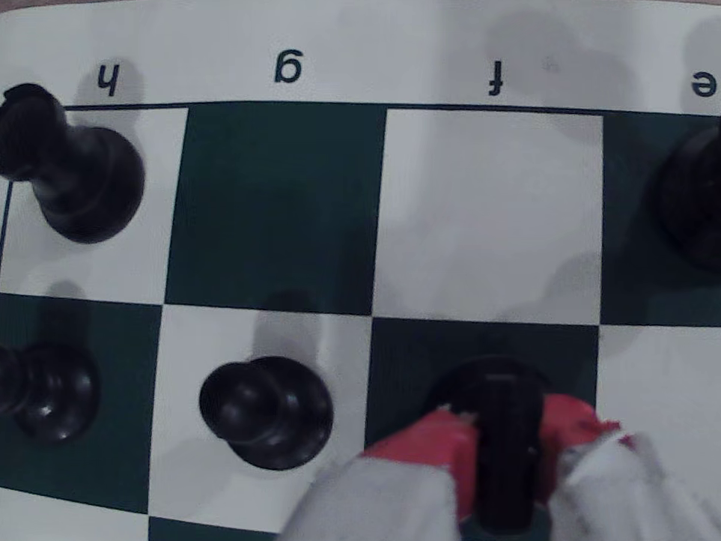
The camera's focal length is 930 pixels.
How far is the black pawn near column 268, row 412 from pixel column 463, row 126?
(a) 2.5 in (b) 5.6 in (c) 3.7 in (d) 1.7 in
a
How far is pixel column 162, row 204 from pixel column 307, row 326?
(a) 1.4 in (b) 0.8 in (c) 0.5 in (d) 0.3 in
a
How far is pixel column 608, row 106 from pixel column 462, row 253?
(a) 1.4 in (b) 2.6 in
a
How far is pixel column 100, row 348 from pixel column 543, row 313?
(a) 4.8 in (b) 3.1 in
b
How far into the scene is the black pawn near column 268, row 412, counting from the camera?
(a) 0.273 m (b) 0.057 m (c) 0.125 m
c
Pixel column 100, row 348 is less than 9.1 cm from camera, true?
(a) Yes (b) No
b
